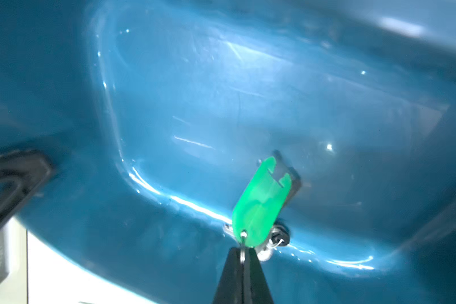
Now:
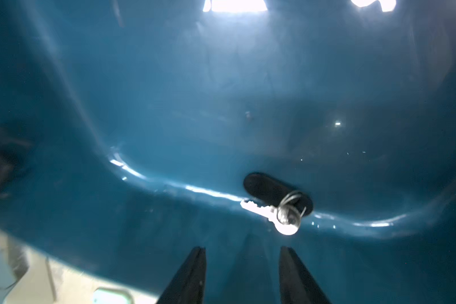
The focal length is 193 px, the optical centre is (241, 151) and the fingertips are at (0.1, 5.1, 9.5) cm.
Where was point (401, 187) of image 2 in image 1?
[371, 233]
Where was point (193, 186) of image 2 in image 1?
[194, 204]
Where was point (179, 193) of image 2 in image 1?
[181, 208]
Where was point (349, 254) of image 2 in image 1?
[321, 287]
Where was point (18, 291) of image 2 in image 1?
out of view
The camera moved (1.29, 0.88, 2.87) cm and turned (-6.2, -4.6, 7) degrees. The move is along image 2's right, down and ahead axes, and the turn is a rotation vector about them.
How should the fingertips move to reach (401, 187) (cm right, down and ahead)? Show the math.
In image 1: (371, 233)
Lens distortion: small
With the camera's turn undone = (371, 233) rotated by (6.2, 4.6, -7) degrees = (398, 196)
Disparity in y = 196 − 187 = 9 px, too small to triangulate
Estimated depth ≈ 10.3 cm
Right of the camera = (x − centre x) × depth / focal length = (401 − 241) × 10.3 / 193 = 8.5 cm
Down from the camera = (y − centre y) × depth / focal length = (187 − 151) × 10.3 / 193 = 1.9 cm
From the fingertips = (right, down, depth) − fingertips = (8.5, 1.9, 10.3) − (0.1, 5.1, 9.5) = (8.4, -3.2, 0.8) cm
Between the fingers? no
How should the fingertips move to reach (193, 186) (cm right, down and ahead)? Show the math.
In image 1: (194, 204)
Lens distortion: small
With the camera's turn undone = (194, 204) rotated by (6.2, 4.6, -7) degrees = (216, 186)
Disparity in x = 216 − 193 = 23 px
Pixels from centre = 216 − 241 = -25 px
Depth = (focal length × move right − pixels from centre × move ahead) / disparity = (193 × 1.29 − (-25) × 2.87) / 23 = (248.97 − (-71.75)) / 23 = 320.72 / 23 = 13.9 cm
Right of the camera = (x − centre x) × depth / focal length = (193 − 241) × 13.9 / 193 = -3.5 cm
Down from the camera = (y − centre y) × depth / focal length = (186 − 151) × 13.9 / 193 = 2.5 cm
From the fingertips = (right, down, depth) − fingertips = (-3.5, 2.5, 13.9) − (0.1, 5.1, 9.5) = (-3.6, -2.6, 4.4) cm
Between the fingers? no
